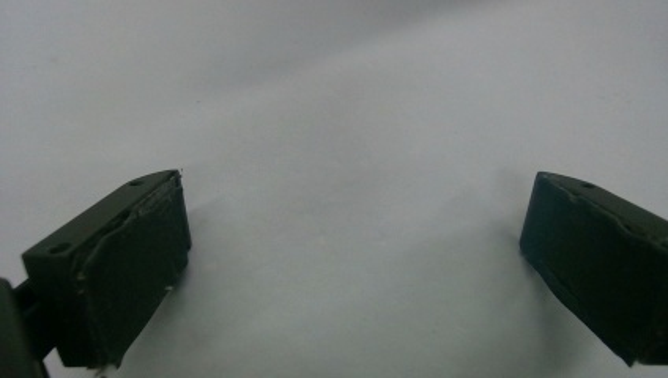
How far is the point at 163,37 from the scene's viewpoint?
0.115m

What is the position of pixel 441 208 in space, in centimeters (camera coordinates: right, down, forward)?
(2.9, 0.5, 9.3)

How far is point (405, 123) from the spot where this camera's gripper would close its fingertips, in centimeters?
2.7

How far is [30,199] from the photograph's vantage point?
3.65 inches

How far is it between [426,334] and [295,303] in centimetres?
3.5

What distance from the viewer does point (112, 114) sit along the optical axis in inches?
4.05

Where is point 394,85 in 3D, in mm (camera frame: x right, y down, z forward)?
(21, -35, 117)

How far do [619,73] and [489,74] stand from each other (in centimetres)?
4.8

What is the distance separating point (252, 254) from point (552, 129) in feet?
0.348

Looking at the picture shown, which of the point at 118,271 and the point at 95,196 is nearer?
the point at 118,271

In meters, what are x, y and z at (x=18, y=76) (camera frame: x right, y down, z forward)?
(-0.100, -0.036, 0.108)

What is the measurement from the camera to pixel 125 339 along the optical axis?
62mm

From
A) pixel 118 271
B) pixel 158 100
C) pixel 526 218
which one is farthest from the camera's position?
pixel 158 100

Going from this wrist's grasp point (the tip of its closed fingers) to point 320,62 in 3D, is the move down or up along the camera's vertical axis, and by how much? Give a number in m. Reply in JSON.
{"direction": "up", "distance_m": 0.043}

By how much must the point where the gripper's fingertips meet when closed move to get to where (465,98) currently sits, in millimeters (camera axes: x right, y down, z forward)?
(36, -34, 7)

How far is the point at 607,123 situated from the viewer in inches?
4.62

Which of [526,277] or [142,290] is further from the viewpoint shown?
[526,277]

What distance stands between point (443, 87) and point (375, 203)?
5.6 centimetres

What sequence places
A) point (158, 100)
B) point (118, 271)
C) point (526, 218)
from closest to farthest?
point (118, 271), point (526, 218), point (158, 100)

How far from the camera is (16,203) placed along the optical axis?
0.092 metres

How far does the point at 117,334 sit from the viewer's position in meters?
0.060

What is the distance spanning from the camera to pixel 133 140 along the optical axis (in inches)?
3.91

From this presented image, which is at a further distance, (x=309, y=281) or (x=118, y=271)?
(x=309, y=281)

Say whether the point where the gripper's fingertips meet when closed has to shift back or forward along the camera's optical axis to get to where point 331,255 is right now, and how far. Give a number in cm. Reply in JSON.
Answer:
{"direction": "back", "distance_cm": 2.4}

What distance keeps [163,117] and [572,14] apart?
0.520ft

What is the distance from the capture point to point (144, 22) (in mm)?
119

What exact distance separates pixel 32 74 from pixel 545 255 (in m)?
0.157
